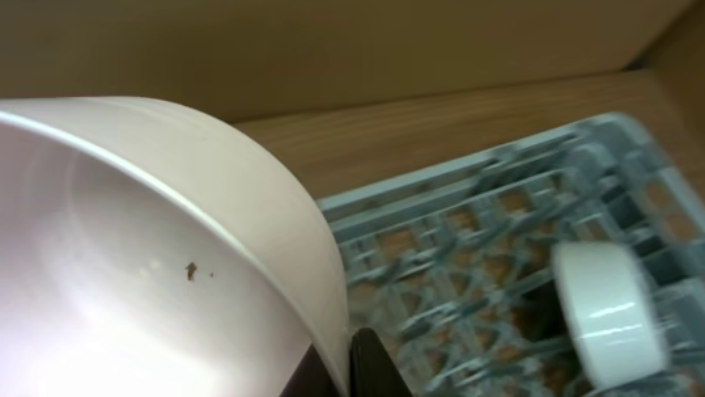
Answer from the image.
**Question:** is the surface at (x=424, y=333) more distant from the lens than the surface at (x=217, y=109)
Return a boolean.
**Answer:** false

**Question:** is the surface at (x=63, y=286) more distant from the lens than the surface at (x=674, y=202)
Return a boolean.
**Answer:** false

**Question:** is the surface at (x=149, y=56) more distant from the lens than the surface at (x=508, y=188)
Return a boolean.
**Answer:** false

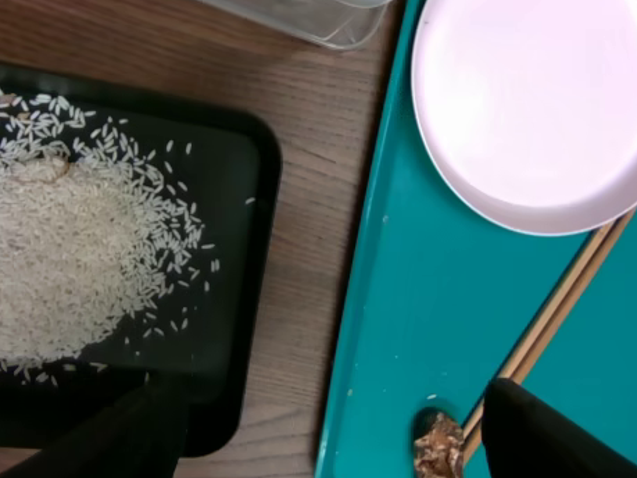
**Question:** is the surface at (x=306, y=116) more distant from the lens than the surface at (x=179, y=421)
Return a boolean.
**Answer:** true

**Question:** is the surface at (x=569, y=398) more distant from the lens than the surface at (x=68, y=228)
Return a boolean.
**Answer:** true

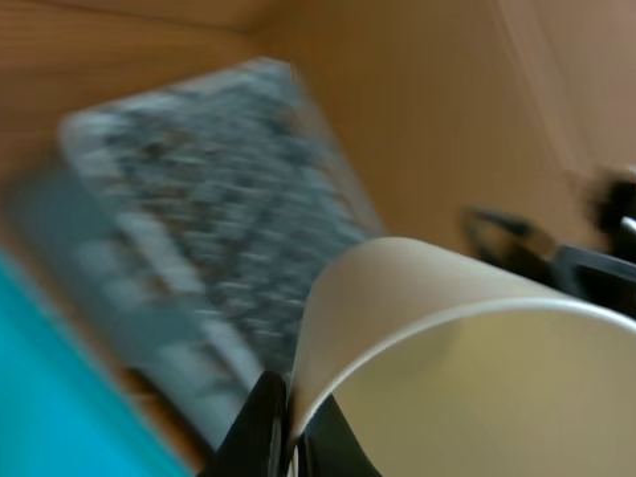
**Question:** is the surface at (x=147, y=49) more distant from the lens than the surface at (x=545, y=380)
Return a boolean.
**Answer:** true

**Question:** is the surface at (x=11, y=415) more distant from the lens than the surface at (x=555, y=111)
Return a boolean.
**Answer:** false

